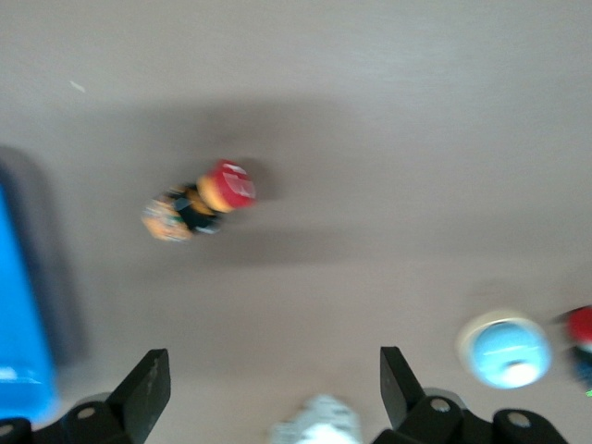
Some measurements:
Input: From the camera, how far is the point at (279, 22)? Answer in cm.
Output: around 24.5 cm
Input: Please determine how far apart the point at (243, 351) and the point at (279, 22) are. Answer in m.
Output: around 0.280 m
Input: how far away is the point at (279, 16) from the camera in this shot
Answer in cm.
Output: around 24.3 cm
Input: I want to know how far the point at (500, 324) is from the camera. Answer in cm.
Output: around 29.8 cm
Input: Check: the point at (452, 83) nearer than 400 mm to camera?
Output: yes
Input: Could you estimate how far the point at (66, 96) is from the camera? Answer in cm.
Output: around 27.1 cm
